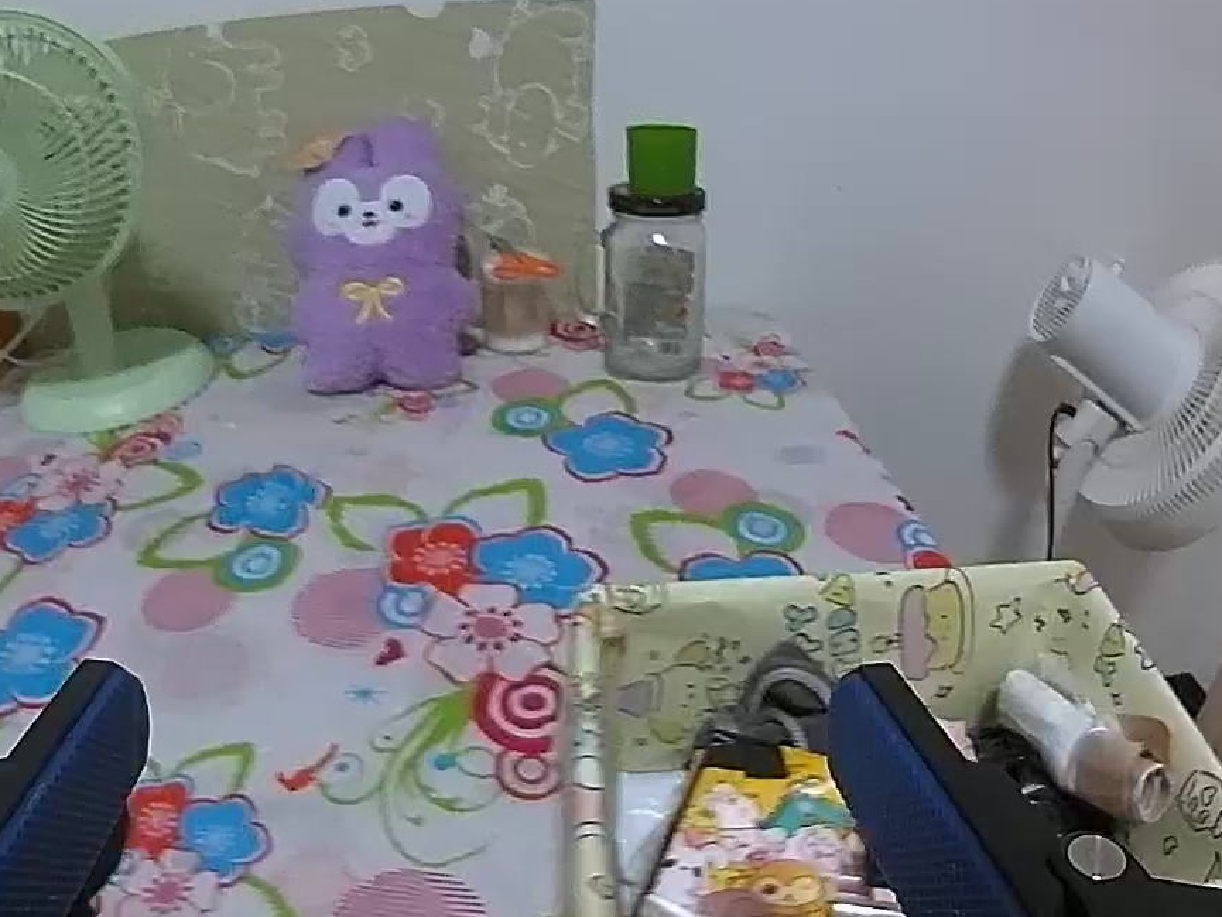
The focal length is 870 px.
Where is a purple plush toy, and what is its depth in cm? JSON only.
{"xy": [386, 298], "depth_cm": 63.1}
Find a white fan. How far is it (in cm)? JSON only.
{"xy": [1194, 375], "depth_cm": 57.5}
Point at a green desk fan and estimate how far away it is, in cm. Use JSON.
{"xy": [0, 146], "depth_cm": 47.8}
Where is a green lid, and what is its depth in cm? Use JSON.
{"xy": [660, 151], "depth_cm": 58.1}
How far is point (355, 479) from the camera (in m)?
0.542
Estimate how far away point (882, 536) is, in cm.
45.7
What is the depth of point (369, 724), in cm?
35.8
